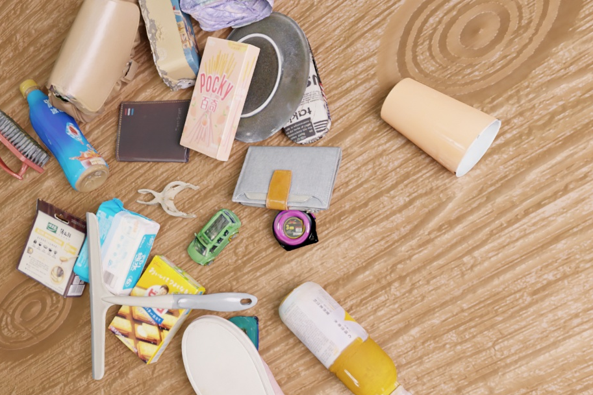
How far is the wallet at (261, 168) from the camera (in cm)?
79.1
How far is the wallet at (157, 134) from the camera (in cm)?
91.3
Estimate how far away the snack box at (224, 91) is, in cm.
82.6
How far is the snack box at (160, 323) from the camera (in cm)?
88.2
